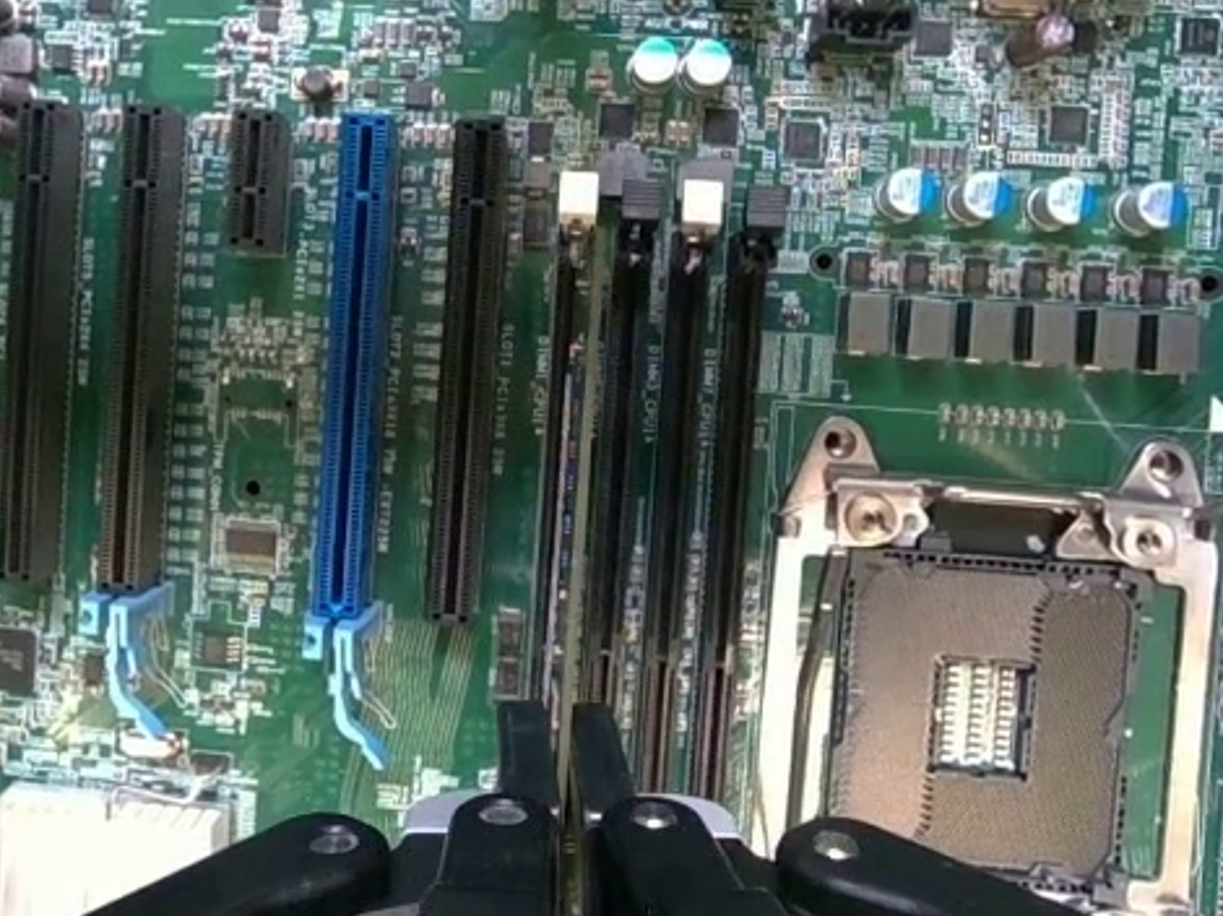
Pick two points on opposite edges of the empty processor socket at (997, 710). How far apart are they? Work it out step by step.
True size ≈ 5.0 cm
Edges: (835, 689), (1116, 726)
Size in pixels = sqrt((1116 - 835)^2 + (726 - 689)^2) = 283 px
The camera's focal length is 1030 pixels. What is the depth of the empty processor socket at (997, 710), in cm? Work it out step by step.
Depth = focal length * true size / size in pixels = 1030 * 5.0 / 283 = 18.2 cm
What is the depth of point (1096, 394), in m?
0.182
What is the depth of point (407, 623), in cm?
19.3
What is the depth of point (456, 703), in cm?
19.3
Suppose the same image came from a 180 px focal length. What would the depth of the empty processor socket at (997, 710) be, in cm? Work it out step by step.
Depth = focal length * true size / size in pixels = 180 * 5.0 / 283 = 3.2 cm
